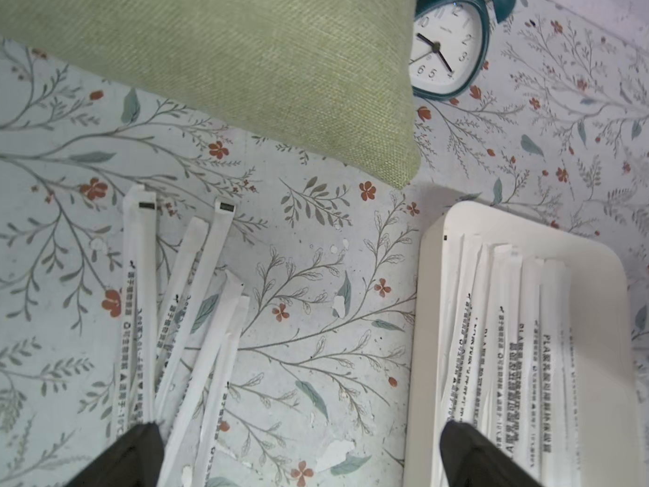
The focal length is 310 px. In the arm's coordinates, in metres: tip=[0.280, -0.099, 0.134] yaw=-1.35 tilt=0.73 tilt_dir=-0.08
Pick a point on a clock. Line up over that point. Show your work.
Clock: at (454, 24)
Going straight down, the gripper lands at: (264, 383)
Offset right in the image ≈ 0.136 m
Offset up in the image ≈ 0.254 m
Image right, in the arm's axes = (cos(yaw), sin(yaw)) = (cos(-1.35), sin(-1.35)) = (0.219, -0.976)
Image up, in the arm's axes = (-sin(yaw), cos(yaw)) = (0.976, 0.219)
Move = offset right × image right + offset up × image up = 0.136 × (0.219, -0.976) + 0.254 × (0.976, 0.219) = (0.278, -0.077) m
Goal = tip + move = (0.280, -0.099) + (0.278, -0.077) = (0.558, -0.176) m
Length of the move = √(0.278² + (-0.077)²) = 0.288 m
Lined up already (within 0.02 m)? 0.288 ≥ 0.02, so no
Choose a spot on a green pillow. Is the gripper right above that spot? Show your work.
Green pillow: at (289, 59)
Going straight down, the gripper lands at: (264, 383)
Offset right in the image ≈ -0.002 m
Offset up in the image ≈ 0.161 m
Image right, in the arm's axes = (cos(yaw), sin(yaw)) = (cos(-1.35), sin(-1.35)) = (0.219, -0.976)
Image up, in the arm's axes = (-sin(yaw), cos(yaw)) = (0.976, 0.219)
Move = offset right × image right + offset up × image up = -0.002 × (0.219, -0.976) + 0.161 × (0.976, 0.219) = (0.157, 0.037) m
Goal = tip + move = (0.280, -0.099) + (0.157, 0.037) = (0.437, -0.062) m
Length of the move = √(0.157² + 0.037²) = 0.161 m
Lined up (within 0.02 m)? 0.161 ≥ 0.02, so no
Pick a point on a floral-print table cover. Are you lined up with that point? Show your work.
Floral-print table cover: at (582, 139)
Going straight down, the gripper lands at: (264, 383)
Offset right in the image ≈ 0.358 m
Offset up in the image ≈ 0.236 m
Image right, in the arm's axes = (cos(yaw), sin(yaw)) = (cos(-1.35), sin(-1.35)) = (0.219, -0.976)
Image up, in the arm's axes = (-sin(yaw), cos(yaw)) = (0.976, 0.219)
Move = offset right × image right + offset up × image up = 0.358 × (0.219, -0.976) + 0.236 × (0.976, 0.219) = (0.309, -0.298) m
Goal = tip + move = (0.280, -0.099) + (0.309, -0.298) = (0.589, -0.397) m
Length of the move = √(0.309² + (-0.298)²) = 0.429 m
Lined up (within 0.02 m)? 0.429 ≥ 0.02, so no
